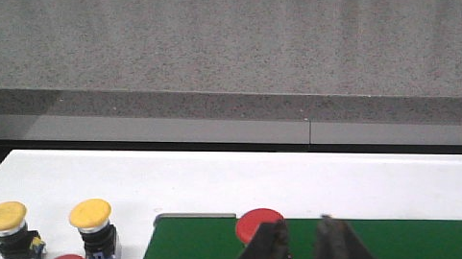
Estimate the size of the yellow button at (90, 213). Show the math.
Real span ≈ 3.6 cm
Edges: (70, 213), (109, 213)
Apparent span = 109 - 70 = 39 px
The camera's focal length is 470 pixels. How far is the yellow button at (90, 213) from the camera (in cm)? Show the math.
Depth = focal length · real span / apparent span = 470 · 3.6 / 39 = 43.4 cm
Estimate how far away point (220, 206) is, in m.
0.569
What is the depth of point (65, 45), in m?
0.699
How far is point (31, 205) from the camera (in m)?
0.565
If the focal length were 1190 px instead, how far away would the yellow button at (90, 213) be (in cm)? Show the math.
Depth = focal length · real span / apparent span = 1190 · 3.6 / 39 = 109.8 cm
